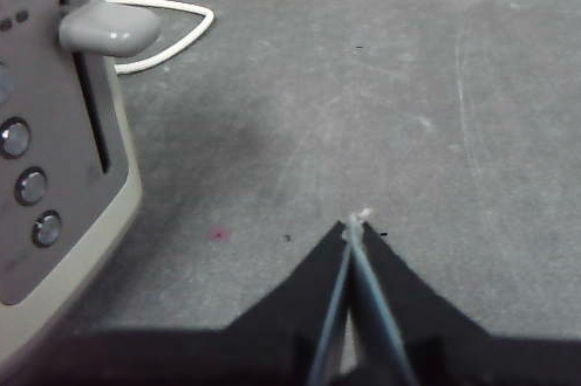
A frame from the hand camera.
On the wrist cam picture, the button located at (14,138) is away from where the fingers aim, vertically, by 5 millimetres up.
To line the gripper up with the button located at (14,138), it needs to move 116 millimetres to the left.
For the fingertips to be even with the button located at (14,138), the arm must advance 50 millimetres.
